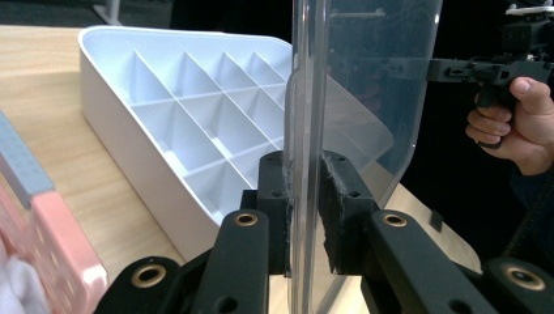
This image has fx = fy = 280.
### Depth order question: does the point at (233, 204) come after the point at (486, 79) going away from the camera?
Nope.

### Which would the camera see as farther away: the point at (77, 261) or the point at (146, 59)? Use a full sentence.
Of the point at (77, 261) and the point at (146, 59), the camera is farther from the point at (146, 59).

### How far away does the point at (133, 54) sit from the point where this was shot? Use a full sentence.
The distance from the camera to the point at (133, 54) is 0.298 m.

